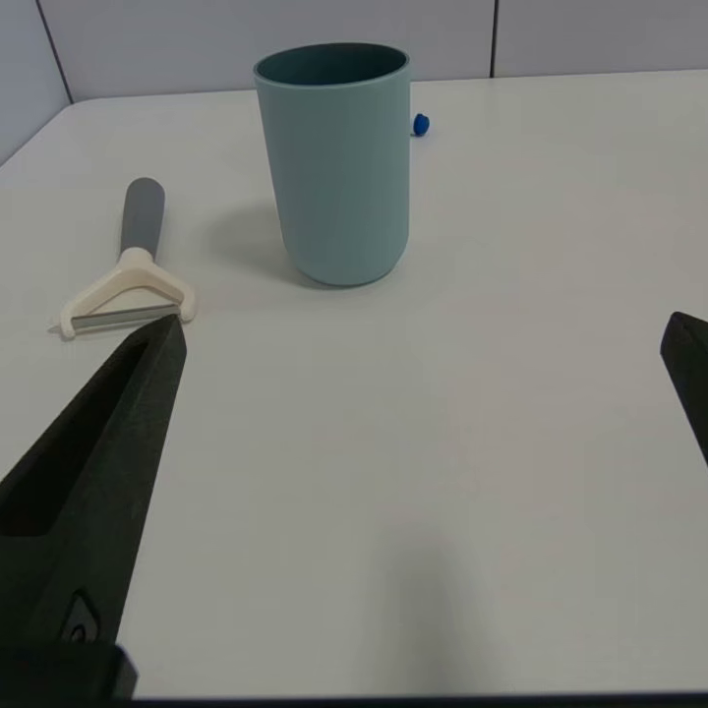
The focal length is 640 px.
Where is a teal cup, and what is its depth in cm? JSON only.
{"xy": [320, 89], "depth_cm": 26.2}
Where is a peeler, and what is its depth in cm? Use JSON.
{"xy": [136, 271], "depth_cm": 33.9}
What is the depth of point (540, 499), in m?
0.228
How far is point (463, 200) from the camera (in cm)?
40.9
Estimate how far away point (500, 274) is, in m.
0.341
